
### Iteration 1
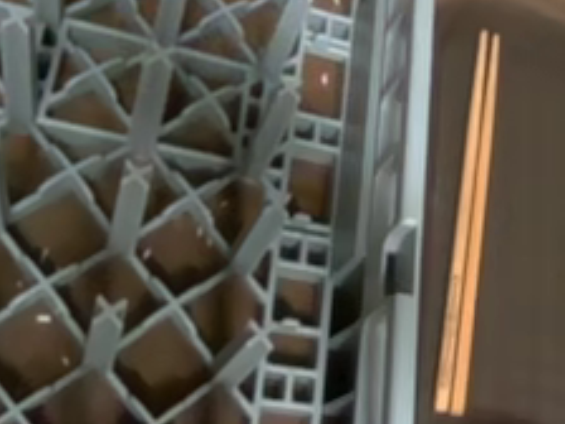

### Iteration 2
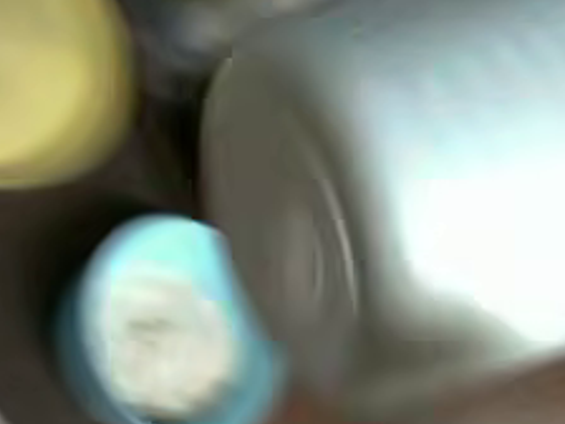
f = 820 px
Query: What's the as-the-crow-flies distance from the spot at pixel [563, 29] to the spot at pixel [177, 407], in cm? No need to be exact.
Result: 38cm
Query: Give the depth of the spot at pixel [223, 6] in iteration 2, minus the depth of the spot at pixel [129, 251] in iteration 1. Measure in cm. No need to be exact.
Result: 16cm
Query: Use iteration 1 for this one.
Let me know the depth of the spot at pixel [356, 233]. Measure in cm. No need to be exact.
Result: 39cm
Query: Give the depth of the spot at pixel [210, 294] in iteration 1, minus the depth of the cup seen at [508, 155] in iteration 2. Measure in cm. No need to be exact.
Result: 28cm
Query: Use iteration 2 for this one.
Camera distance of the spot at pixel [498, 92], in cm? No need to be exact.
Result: 12cm
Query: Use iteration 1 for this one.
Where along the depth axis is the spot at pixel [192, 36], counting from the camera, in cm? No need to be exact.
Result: 44cm
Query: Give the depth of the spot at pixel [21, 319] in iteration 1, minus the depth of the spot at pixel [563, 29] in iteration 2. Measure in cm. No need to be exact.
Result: 25cm
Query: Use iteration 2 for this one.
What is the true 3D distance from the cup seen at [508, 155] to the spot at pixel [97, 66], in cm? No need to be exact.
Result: 41cm
